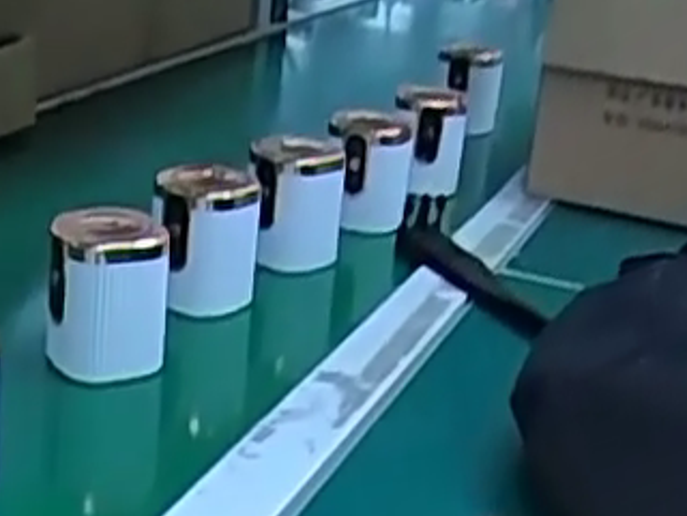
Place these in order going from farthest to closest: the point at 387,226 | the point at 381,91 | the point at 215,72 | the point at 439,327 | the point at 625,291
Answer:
1. the point at 381,91
2. the point at 215,72
3. the point at 387,226
4. the point at 439,327
5. the point at 625,291

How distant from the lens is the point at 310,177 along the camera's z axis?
0.815 m

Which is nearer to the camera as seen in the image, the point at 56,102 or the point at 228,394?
the point at 228,394

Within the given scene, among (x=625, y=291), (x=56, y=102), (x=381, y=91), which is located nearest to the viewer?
(x=625, y=291)

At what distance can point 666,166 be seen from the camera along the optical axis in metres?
0.989

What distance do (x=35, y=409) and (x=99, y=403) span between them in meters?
0.032

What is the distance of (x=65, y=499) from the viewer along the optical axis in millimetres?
683

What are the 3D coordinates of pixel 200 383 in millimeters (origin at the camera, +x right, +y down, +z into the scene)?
(-81, 72, 762)

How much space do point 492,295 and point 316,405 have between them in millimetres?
225

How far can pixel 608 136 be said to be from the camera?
0.988 m

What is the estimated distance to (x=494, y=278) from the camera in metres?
0.867

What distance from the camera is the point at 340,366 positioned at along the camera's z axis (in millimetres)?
687

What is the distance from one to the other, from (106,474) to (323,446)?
5.51 inches

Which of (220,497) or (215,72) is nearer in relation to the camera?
(220,497)

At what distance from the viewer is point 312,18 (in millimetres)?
1795

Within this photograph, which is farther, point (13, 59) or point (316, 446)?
point (13, 59)

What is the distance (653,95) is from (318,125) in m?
0.922

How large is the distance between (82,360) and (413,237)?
29.6 centimetres

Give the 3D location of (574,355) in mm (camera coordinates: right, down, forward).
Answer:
(100, 42, 593)

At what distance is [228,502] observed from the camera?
55.3 centimetres

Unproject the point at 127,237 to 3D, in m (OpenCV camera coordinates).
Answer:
(-0.104, -0.010, 0.644)

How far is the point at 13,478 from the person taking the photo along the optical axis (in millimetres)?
665

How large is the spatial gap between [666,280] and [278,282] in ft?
0.868
